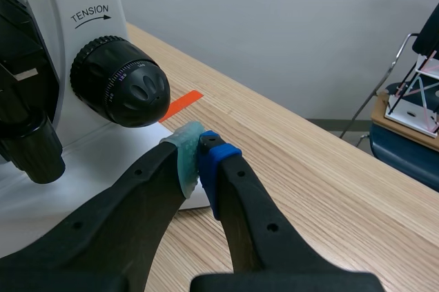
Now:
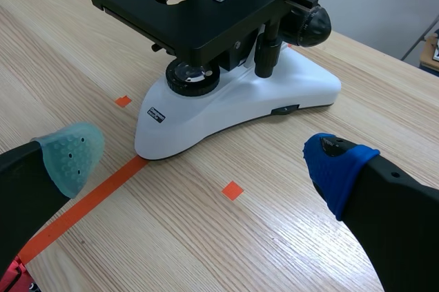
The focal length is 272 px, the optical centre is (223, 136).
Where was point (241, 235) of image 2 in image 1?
out of view
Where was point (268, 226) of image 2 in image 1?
out of view
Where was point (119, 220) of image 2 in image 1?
out of view
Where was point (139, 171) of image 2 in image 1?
out of view
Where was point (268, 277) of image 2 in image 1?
out of view
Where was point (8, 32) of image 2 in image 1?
out of view
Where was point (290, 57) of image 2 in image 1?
[142, 134]
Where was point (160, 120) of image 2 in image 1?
out of view
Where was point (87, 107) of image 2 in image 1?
out of view
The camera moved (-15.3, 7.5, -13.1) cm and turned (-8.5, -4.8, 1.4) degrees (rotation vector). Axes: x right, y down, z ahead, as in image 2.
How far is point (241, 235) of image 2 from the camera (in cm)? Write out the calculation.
Match in image 1: out of view, so can't triangulate
Estimated depth ≈ 30.3 cm
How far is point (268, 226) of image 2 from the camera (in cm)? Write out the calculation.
Match in image 1: out of view, so can't triangulate
Estimated depth ≈ 31.0 cm
